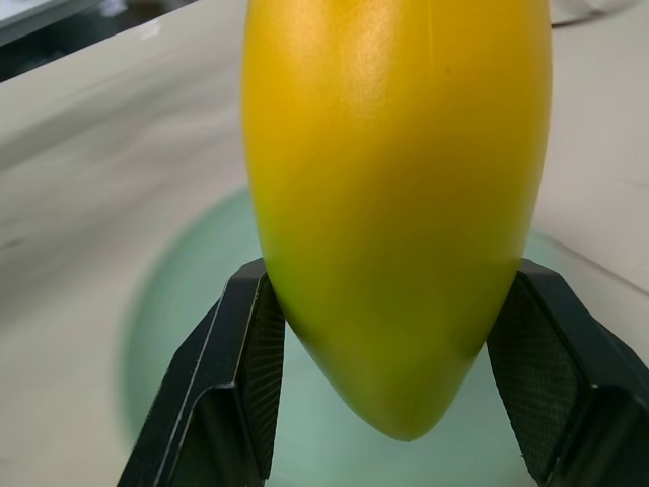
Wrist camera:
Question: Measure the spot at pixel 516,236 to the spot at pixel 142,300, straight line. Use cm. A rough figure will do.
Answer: 21 centimetres

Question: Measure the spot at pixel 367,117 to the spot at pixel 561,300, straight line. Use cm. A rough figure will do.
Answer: 5 centimetres

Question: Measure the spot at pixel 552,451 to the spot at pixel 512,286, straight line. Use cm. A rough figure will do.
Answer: 3 centimetres

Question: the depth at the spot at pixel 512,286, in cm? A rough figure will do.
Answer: 8 centimetres

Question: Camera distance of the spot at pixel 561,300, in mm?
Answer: 68 millimetres

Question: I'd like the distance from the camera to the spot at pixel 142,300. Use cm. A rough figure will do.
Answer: 22 centimetres

